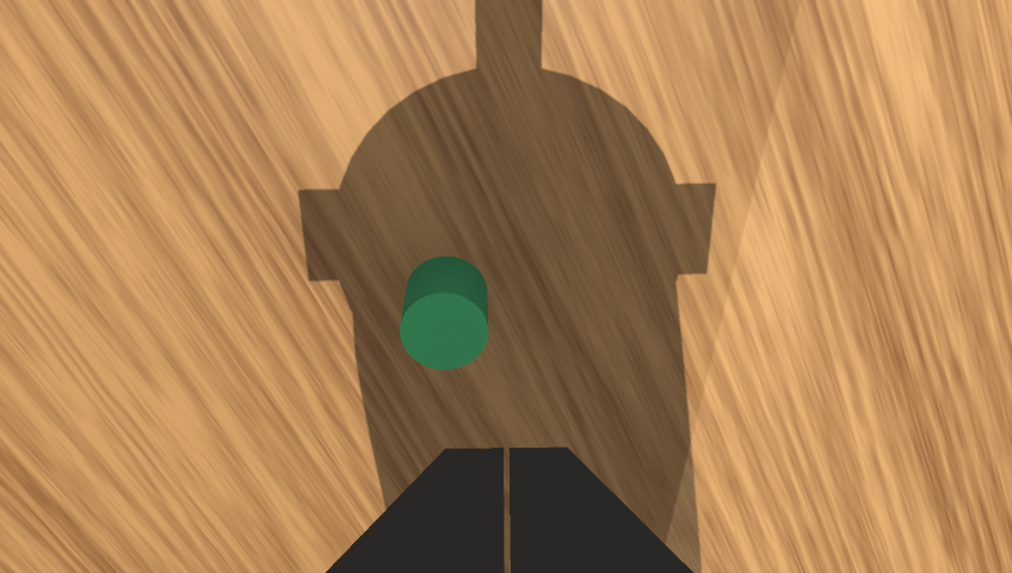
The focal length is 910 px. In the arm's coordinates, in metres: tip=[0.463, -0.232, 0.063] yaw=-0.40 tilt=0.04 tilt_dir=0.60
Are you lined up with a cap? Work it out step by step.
Cap: at (445, 313)
Spot straight below the gripper: (490, 142)
Gap right in the picture ≈ -0.012 m
Gap up in the picture ≈ -0.038 m
Picture right, in the arm's axes = (cos(yaw), sin(yaw)) = (cos(-0.40), sin(-0.40)) = (0.921, -0.389)
Picture up, in the arm's axes = (-sin(yaw), cos(yaw)) = (0.389, 0.921)
Move = gap right × picture right + gap up × picture up = -0.012 × (0.921, -0.389) + (-0.038) × (0.389, 0.921) = (-0.026, -0.030) m
Target = tip + move = (0.463, -0.232) + (-0.026, -0.030) = (0.437, -0.262) m
Distance to move = √((-0.026)² + (-0.030)²) = 0.040 m
Lined up (within 0.02 m)? 0.040 ≥ 0.02, so no
